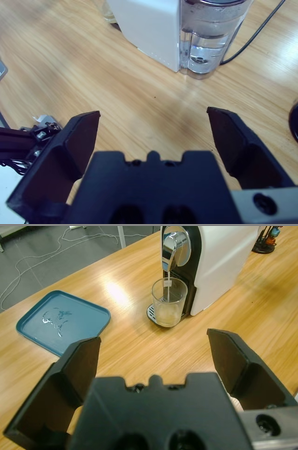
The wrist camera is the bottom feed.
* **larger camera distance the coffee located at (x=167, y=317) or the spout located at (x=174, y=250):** The coffee.
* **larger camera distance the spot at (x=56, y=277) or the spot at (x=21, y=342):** The spot at (x=56, y=277).
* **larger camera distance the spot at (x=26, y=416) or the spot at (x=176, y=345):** The spot at (x=176, y=345).
